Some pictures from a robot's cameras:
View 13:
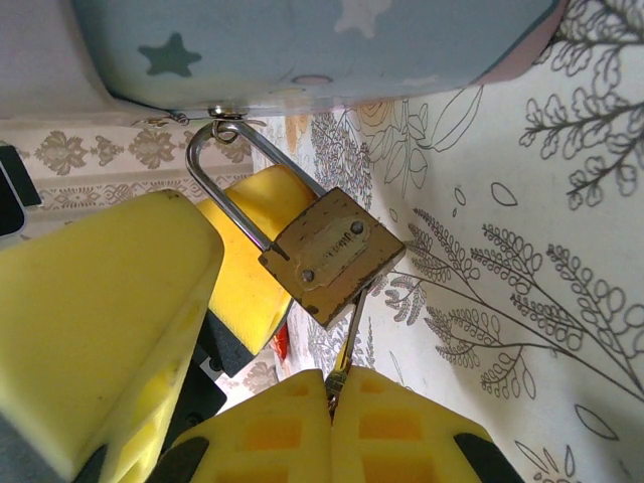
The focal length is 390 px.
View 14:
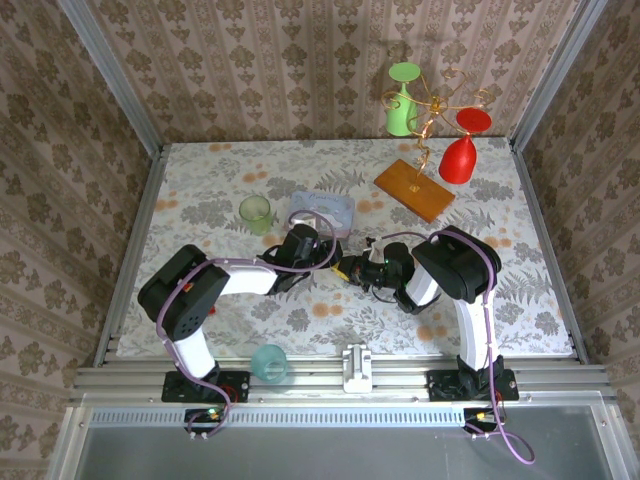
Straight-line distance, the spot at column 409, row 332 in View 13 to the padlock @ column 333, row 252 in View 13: 3.7 centimeters.
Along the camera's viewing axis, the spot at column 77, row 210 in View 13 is 62.2 centimeters out.
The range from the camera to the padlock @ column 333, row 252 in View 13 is 9.7 centimeters.
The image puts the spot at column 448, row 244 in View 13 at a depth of 8.8 centimeters.
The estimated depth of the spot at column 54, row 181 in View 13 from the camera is 61.1 centimeters.
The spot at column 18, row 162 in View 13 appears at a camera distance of 13.4 centimeters.
